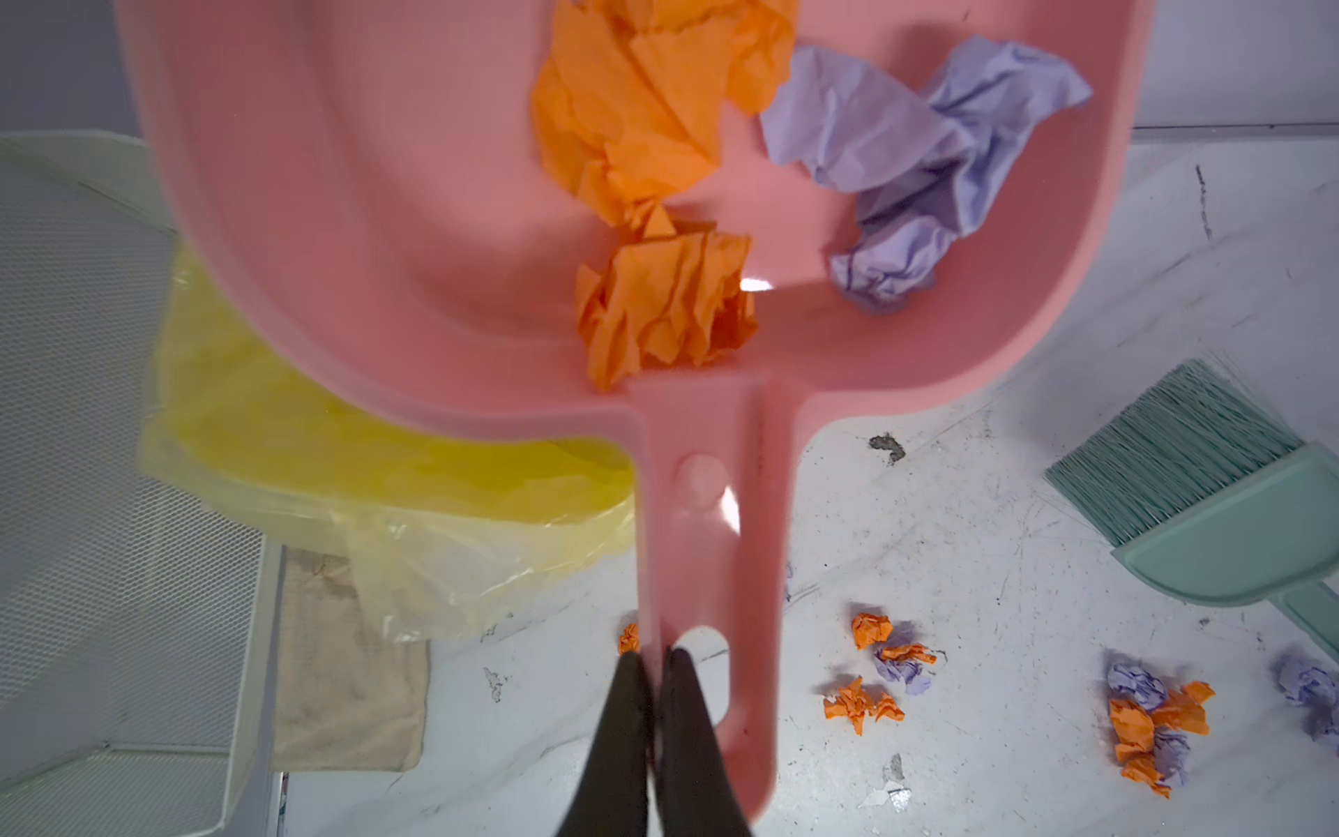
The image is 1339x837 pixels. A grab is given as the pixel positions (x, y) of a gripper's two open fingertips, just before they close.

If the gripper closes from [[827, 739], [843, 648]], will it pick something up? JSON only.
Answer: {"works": true}

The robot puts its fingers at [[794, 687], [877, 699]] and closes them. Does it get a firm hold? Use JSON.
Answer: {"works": false, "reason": "finger_hits_object"}

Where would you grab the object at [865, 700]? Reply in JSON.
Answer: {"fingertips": [[809, 708], [911, 702]]}

